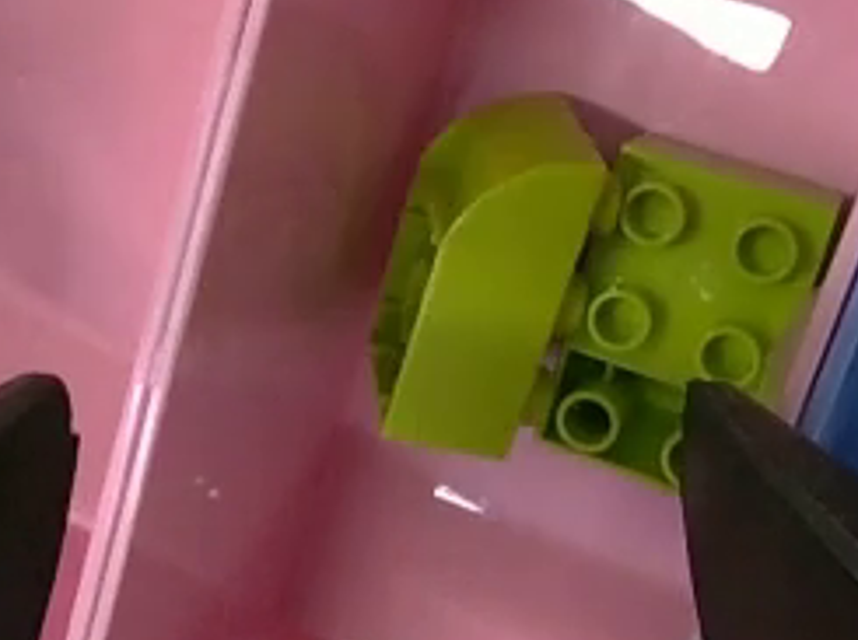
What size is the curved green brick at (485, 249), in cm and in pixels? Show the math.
Physical span ≈ 5.6 cm
Edge pixels: (421, 443), (537, 94)
Apparent span = √((537 − 421)² + (443 − 94)²) = 368 px
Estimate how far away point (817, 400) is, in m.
0.14
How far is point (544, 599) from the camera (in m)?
0.23
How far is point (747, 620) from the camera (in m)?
0.12
